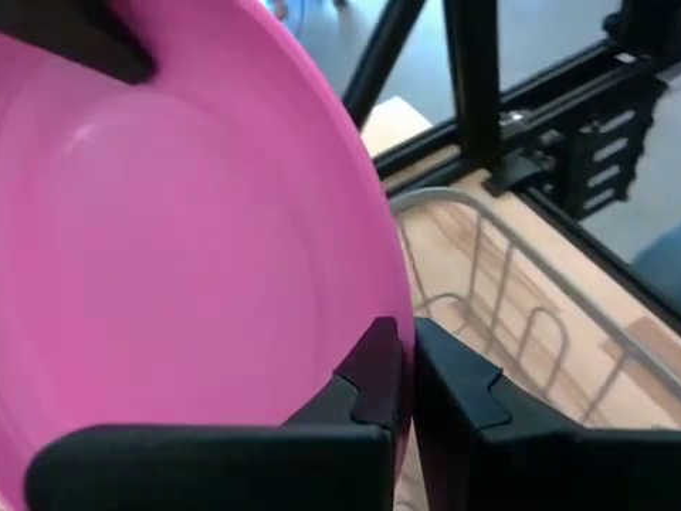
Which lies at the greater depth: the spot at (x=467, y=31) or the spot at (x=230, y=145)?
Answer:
the spot at (x=467, y=31)
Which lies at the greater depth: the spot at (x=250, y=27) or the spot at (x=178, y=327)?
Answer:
the spot at (x=178, y=327)
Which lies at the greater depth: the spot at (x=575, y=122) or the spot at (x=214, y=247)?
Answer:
the spot at (x=575, y=122)
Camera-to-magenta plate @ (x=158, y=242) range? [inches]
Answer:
about 6.1 in
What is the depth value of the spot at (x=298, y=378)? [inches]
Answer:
about 5.4 in
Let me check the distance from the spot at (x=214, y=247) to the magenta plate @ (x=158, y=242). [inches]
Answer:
about 0.9 in
